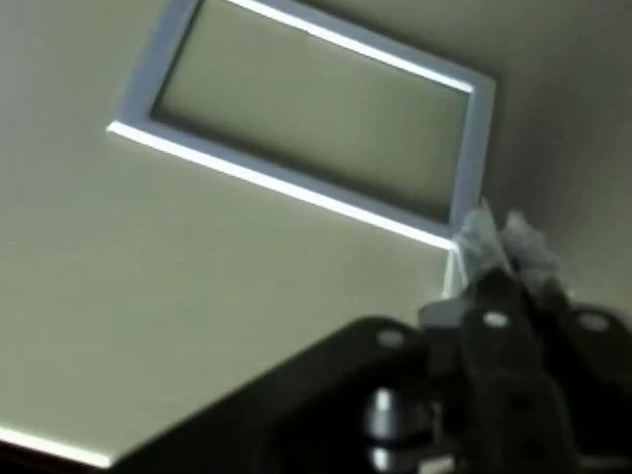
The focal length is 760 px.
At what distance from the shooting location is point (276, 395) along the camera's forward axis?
10.5 cm

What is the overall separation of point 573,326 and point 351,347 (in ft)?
0.123

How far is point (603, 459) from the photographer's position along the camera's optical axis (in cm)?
9.9

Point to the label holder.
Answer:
[161,58]

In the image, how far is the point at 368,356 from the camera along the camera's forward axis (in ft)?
0.375

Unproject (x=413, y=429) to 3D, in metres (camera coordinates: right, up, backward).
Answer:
(0.016, -0.031, -0.123)

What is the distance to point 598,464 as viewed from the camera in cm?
9.7

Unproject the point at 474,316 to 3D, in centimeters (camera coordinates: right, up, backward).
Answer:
(2.7, -1.4, -13.0)

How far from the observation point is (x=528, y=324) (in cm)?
12.6

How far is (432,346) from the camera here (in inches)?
5.00

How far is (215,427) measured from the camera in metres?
0.099

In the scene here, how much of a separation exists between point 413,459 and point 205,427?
41 mm

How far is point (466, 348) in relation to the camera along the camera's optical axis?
4.68 inches
